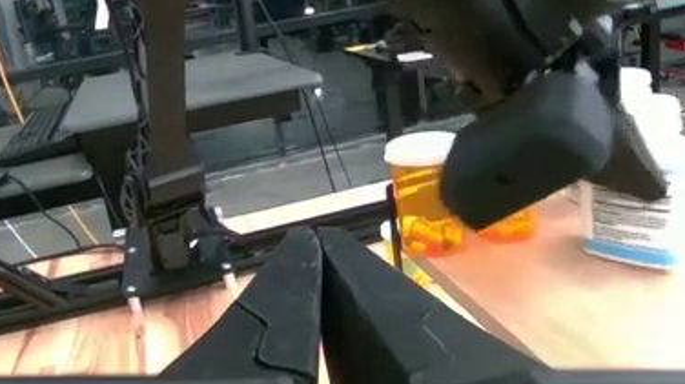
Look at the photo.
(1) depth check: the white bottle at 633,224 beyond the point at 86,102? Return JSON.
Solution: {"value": false}
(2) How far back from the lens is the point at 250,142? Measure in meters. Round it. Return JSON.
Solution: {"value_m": 3.48}
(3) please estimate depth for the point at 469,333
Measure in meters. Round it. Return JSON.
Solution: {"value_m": 0.07}
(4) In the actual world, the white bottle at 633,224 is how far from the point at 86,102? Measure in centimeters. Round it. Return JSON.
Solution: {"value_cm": 103}
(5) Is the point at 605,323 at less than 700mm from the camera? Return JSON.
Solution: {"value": true}
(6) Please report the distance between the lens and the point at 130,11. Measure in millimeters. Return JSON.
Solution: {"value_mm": 499}
